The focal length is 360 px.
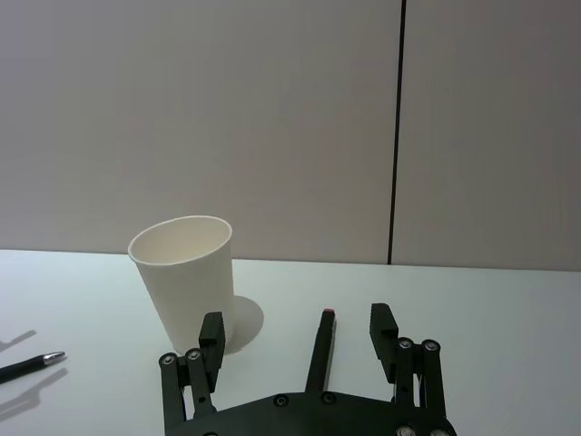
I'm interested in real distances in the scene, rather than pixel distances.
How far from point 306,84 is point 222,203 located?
18.0cm

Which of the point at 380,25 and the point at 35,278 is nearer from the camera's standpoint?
the point at 380,25

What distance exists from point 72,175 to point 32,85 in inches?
4.66

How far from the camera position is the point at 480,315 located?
0.358 m

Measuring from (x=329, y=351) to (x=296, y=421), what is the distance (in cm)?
22.5

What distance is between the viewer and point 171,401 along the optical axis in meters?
0.127

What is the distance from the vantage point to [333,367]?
318mm

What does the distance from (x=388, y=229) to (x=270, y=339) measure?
7.46 inches

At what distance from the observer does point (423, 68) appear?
34.5 centimetres

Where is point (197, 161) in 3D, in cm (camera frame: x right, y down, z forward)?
(-11.2, -7.0, 44.1)

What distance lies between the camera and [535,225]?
15.29 inches

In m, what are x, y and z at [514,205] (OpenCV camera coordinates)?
(0.244, -0.014, 0.383)

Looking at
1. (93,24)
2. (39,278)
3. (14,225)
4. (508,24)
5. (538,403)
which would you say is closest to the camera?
(538,403)

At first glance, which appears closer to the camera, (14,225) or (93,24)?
(93,24)

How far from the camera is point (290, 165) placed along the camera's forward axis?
1.374 feet

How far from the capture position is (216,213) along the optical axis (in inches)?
18.40

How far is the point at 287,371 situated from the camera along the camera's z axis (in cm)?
31.8

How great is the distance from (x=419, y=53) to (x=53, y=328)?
1.571ft

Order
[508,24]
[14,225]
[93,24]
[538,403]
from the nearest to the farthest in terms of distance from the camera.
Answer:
[538,403]
[508,24]
[93,24]
[14,225]

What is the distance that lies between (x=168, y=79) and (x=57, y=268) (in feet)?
1.041

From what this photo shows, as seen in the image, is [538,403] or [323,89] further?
[323,89]

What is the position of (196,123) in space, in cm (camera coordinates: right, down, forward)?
(-10.8, -11.1, 42.0)

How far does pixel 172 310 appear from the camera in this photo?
11.97 inches
